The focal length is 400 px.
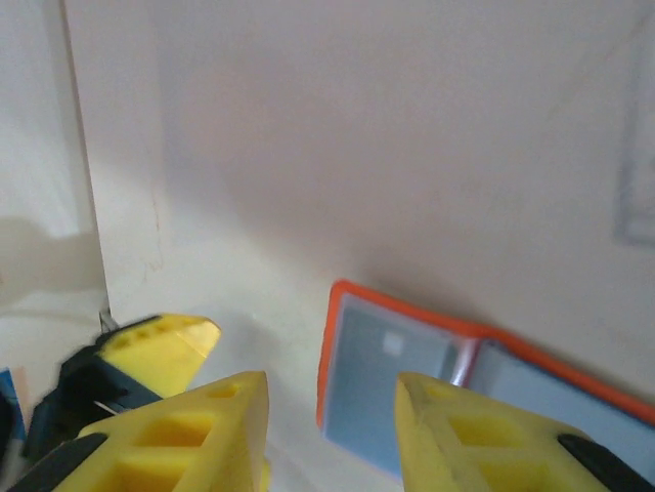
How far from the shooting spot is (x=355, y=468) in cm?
25.4

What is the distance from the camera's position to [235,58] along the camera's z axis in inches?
9.89

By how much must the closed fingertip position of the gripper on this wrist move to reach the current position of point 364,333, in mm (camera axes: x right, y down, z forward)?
(17, 6, 90)

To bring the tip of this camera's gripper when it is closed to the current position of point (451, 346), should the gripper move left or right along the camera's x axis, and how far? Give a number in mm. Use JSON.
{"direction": "right", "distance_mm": 50}

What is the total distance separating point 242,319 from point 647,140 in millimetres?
270

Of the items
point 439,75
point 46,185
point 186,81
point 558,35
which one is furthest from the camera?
point 46,185

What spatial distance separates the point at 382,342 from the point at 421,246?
4.7cm

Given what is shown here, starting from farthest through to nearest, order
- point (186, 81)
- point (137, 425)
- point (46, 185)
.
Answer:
point (46, 185), point (186, 81), point (137, 425)

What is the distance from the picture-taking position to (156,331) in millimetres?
234

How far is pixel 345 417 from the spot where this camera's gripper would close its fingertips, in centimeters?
12.5

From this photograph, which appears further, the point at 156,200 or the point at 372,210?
the point at 156,200

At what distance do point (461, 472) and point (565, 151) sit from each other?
0.119 meters

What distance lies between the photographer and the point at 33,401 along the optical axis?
0.595 metres

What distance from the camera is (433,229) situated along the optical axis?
178 mm

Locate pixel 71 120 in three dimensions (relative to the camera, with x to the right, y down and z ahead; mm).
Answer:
(-338, -167, 529)

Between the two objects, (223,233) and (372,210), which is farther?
(223,233)

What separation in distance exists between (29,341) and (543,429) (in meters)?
0.689

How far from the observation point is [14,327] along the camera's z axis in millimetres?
550

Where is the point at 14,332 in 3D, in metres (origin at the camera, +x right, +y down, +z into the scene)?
(-0.431, 0.120, 0.552)

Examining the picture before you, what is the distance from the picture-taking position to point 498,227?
0.156 meters

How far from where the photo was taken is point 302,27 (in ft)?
0.677

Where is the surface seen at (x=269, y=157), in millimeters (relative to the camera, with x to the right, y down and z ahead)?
(-35, -55, 249)

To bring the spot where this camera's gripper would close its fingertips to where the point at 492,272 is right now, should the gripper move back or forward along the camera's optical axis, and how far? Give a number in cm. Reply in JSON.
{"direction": "forward", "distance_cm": 6.8}

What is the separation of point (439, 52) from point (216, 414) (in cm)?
15.2

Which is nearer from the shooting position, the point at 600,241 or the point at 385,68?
the point at 600,241

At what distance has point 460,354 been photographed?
0.164m

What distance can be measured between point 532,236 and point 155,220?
0.354 metres
